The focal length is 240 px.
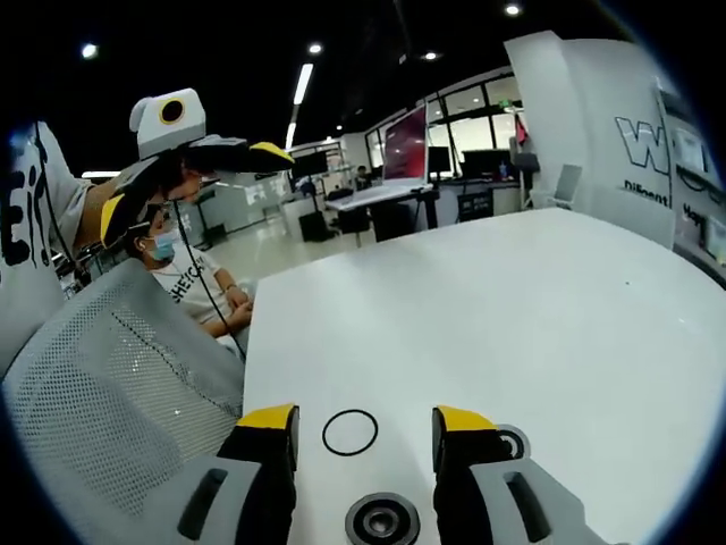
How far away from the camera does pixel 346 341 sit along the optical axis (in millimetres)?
269

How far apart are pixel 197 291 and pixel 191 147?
2.451 feet

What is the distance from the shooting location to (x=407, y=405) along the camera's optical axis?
17.8 centimetres

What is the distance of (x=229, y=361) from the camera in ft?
0.846

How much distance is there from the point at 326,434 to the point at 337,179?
15.497 feet

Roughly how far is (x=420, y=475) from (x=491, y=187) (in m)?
2.349

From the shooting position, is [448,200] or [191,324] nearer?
[191,324]

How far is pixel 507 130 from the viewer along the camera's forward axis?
7.737 feet

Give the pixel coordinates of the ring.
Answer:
(351, 432)

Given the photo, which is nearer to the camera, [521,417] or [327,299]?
[521,417]

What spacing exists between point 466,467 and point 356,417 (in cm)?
13.6

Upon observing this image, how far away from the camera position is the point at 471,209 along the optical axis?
1.928 meters

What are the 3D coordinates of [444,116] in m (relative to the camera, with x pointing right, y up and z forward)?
(1.345, 2.955, 3.161)

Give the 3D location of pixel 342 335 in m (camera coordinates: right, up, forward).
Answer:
(-0.027, -0.054, 0.279)

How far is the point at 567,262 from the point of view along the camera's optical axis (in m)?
0.338

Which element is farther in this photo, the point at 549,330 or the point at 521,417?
the point at 549,330

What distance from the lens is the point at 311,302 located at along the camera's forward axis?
0.368 m

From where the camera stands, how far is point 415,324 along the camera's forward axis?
274 millimetres
